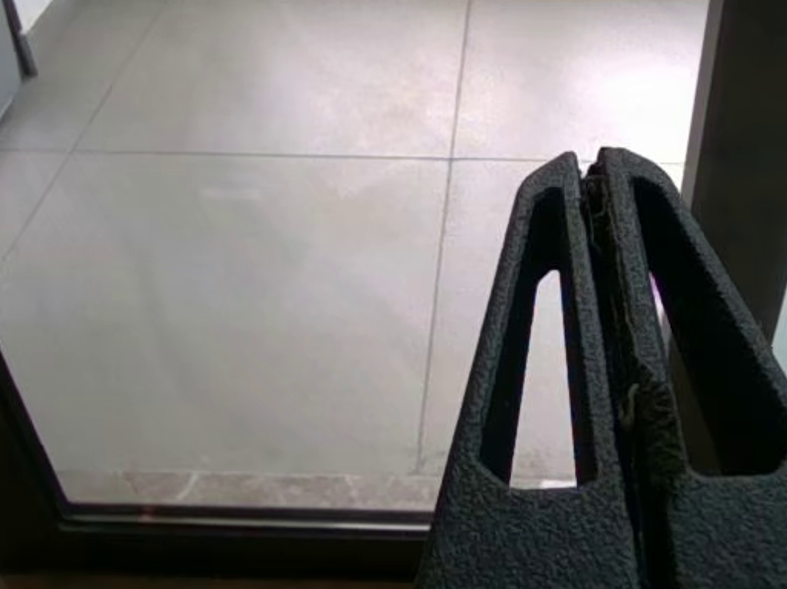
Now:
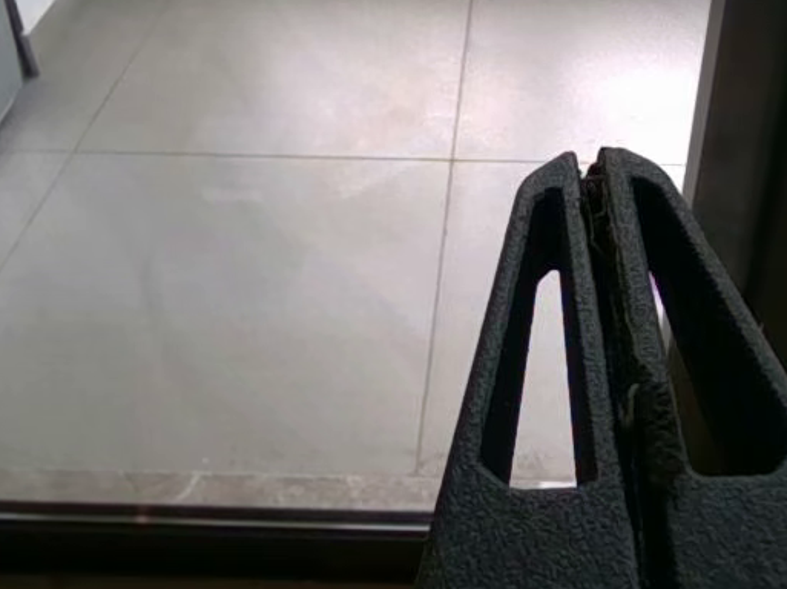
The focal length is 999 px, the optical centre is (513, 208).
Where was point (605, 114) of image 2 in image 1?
[604, 113]
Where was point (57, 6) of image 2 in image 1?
[55, 5]
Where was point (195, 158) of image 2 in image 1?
[194, 157]
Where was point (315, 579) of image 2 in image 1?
[314, 577]
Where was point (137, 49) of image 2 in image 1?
[136, 48]
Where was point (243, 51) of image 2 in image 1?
[242, 49]
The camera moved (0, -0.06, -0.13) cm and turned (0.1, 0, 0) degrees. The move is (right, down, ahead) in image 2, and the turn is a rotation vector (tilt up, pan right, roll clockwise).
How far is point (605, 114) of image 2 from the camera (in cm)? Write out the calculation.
In image 1: (604, 113)
Lens distortion: small
With the camera's turn undone = (604, 113) rotated by (-0.1, 0, 0) degrees = (604, 115)
Shift in x = 604 − 605 = -1 px, too small to triangulate
Depth by eye ≈ 161.7 cm
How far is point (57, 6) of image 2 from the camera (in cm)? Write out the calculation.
In image 1: (55, 5)
Lens distortion: small
With the camera's turn undone = (55, 5) rotated by (-0.1, 0, 0) degrees = (55, 7)
Shift in x = 55 − 57 = -2 px, too small to triangulate
Depth by eye ≈ 169.4 cm
